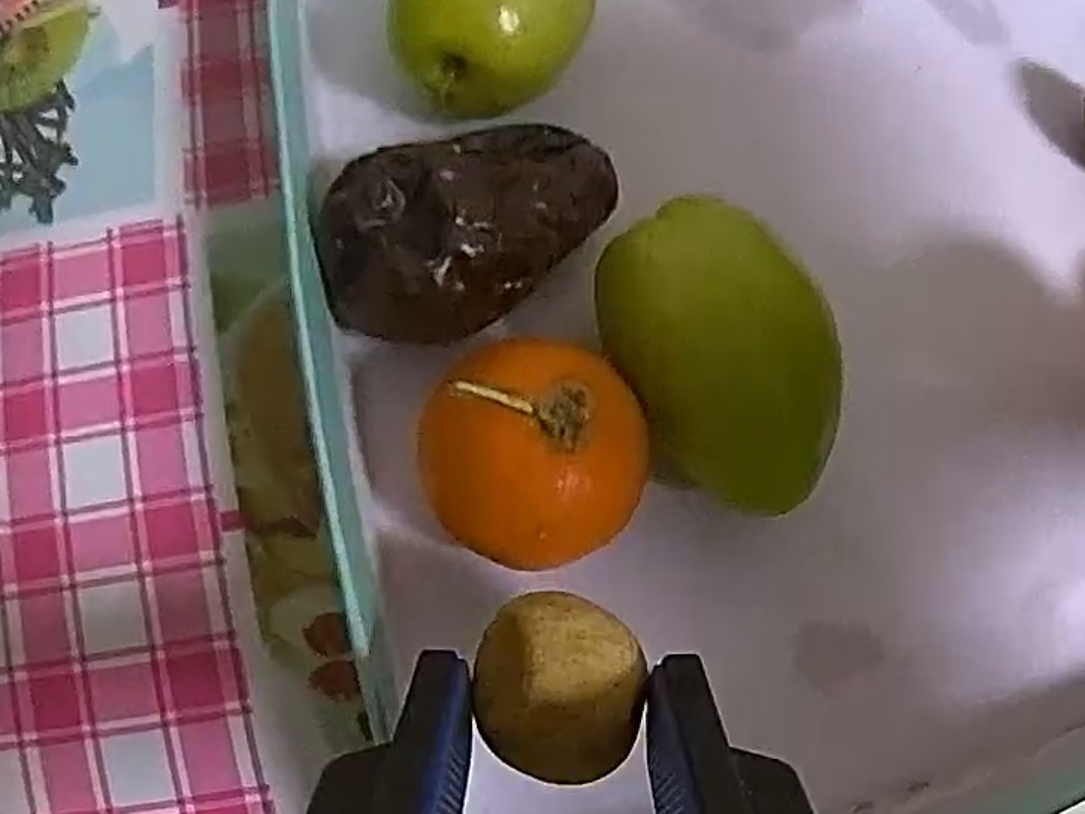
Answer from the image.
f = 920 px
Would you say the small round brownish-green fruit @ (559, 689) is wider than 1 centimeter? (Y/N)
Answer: Y
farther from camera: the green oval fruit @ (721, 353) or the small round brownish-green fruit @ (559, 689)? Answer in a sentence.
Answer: The green oval fruit is more distant.
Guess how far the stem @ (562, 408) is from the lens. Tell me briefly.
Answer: Somewhere near 13.2 centimeters.
